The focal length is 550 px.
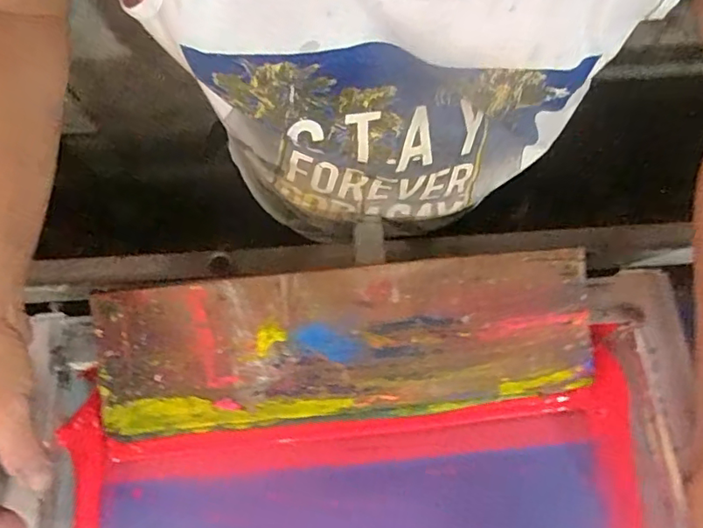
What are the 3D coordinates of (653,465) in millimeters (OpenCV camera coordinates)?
(236, 157, 431)

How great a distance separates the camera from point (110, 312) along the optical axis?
41.7 centimetres

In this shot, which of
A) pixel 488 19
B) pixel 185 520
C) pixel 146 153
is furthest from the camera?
pixel 146 153

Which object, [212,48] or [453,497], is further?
[453,497]

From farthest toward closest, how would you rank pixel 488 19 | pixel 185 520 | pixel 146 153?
pixel 146 153
pixel 185 520
pixel 488 19

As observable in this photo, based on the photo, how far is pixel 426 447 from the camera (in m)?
0.44

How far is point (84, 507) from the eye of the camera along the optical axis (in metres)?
0.42

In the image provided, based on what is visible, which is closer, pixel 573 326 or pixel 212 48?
pixel 212 48

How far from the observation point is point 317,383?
0.42 m

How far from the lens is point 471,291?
426mm

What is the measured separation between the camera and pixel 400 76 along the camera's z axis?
0.34 meters

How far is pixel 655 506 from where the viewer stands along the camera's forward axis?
0.43 meters

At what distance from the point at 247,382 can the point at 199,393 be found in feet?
0.12

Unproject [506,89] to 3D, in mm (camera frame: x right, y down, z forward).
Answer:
(93, -104, 330)

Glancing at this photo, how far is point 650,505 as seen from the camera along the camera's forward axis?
0.43 meters

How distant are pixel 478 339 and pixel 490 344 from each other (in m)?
0.01

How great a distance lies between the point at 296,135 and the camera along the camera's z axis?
371 mm

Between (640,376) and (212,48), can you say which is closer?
(212,48)

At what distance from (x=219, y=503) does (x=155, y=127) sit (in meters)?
0.82

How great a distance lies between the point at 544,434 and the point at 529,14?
1.031ft

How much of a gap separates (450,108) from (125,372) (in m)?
0.31

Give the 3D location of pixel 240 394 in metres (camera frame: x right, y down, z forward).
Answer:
(-0.086, 0.100, 0.424)

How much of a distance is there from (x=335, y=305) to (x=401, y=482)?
0.484ft
